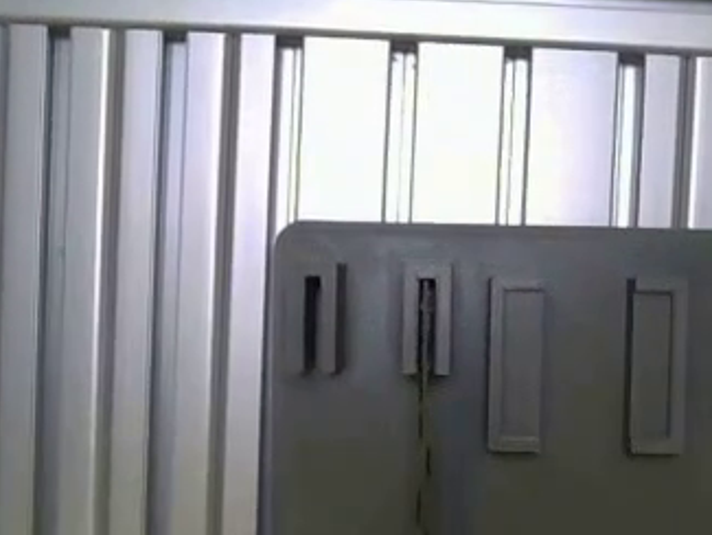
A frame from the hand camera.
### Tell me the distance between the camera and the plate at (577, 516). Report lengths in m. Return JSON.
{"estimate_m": 0.283}

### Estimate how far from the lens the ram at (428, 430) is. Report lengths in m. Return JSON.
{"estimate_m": 0.289}

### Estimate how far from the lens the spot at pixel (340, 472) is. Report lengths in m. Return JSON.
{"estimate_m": 0.291}

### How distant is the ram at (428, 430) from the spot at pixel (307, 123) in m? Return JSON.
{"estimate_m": 0.114}

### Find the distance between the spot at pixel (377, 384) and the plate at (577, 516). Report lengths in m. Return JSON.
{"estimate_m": 0.082}

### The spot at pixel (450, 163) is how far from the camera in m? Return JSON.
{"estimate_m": 0.302}

